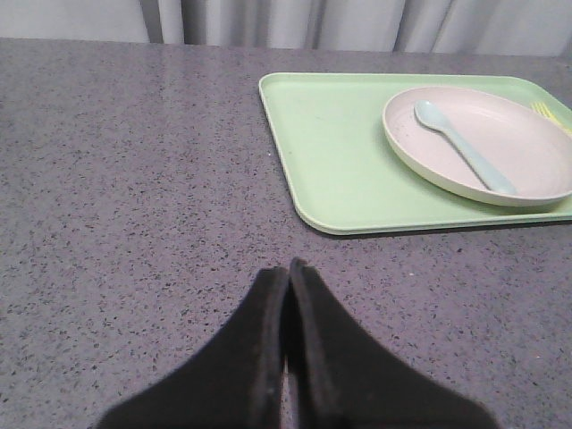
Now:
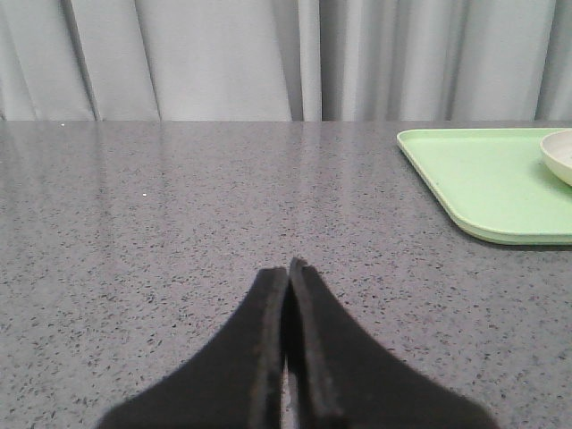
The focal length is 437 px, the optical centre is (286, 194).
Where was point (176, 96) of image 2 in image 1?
out of view
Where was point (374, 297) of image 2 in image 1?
[215, 311]
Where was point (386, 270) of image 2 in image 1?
[229, 276]
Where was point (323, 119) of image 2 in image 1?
[186, 41]
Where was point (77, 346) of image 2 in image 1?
out of view
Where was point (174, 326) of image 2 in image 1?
[14, 373]
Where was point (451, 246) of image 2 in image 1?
[291, 238]
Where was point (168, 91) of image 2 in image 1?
out of view
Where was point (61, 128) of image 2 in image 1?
out of view
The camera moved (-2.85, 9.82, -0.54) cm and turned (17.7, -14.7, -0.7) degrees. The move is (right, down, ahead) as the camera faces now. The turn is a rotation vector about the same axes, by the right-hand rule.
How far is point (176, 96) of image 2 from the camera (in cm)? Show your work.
Match in image 1: out of view, so can't triangulate
Depth: about 63.5 cm
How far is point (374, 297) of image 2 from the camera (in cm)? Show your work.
Match in image 1: (215, 311)
Lens distortion: small
Corrected for the turn = (215, 311) rotated by (-17.7, 14.7, 0.7) degrees = (324, 473)
Shift in y = 473 - 297 = 176 px
Pixels from centre = 473 - 194 = 279 px
Depth = (focal length * move down - pixels from centre * move ahead) / shift = (437 * 9.82 - 279 * (-0.54)) / 176 = (4291.34 - (-150.66)) / 176 = 4442 / 176 = 25.2 cm
